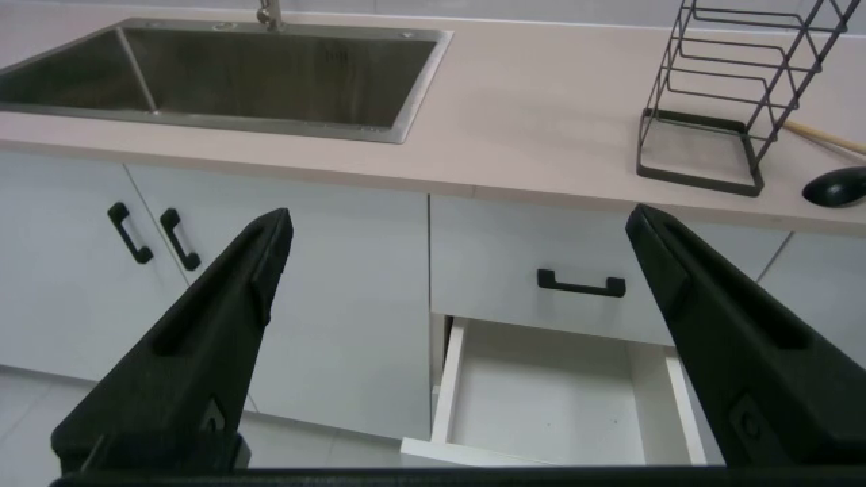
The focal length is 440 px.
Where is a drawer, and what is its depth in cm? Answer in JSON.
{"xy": [558, 398], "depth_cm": 72.6}
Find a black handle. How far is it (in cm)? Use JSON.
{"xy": [614, 291], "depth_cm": 52.3}
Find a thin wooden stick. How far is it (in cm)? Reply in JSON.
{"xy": [801, 129], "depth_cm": 53.7}
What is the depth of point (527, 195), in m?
0.455
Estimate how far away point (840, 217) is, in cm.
42.2
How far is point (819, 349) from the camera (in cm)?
7.8
